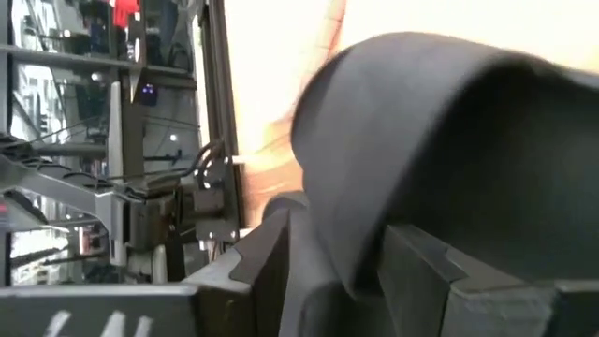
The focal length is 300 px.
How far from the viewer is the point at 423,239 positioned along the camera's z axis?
0.08 meters

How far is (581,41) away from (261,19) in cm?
34.5

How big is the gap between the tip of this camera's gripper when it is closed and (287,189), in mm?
243

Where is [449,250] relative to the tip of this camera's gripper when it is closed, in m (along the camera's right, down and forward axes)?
(0.024, 0.001, -0.036)

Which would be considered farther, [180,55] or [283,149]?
[180,55]

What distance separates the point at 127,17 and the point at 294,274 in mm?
2416

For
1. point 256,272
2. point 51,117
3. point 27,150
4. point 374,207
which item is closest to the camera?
point 256,272

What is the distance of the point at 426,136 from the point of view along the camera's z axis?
90 millimetres

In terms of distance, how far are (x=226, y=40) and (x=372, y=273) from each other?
486mm

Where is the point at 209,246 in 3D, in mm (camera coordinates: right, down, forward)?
(-182, 147, 571)

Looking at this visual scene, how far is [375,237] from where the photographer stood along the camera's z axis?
0.10 m

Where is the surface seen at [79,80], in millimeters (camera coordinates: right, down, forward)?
(-2346, -918, 3102)

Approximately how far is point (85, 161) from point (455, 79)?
137.4 centimetres

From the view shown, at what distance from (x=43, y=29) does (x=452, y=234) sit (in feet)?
13.20

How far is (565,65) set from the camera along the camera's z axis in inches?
5.35

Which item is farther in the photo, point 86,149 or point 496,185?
point 86,149

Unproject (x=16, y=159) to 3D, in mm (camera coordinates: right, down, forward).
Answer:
(-389, -12, 403)

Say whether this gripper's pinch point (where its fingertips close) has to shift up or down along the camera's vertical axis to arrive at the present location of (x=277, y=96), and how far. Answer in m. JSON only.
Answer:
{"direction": "up", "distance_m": 0.098}

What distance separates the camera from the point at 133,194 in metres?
0.38

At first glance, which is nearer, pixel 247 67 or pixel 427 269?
pixel 427 269

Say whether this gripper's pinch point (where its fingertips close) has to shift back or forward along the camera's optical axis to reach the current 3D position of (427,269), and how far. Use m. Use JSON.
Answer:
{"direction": "back", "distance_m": 0.043}

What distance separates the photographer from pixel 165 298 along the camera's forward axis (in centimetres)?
3.4

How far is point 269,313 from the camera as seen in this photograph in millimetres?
71

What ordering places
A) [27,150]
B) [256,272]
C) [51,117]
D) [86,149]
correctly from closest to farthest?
[256,272], [27,150], [86,149], [51,117]

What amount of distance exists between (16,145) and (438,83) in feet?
1.83

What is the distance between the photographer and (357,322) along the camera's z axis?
12.6 centimetres

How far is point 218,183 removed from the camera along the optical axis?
1.509ft
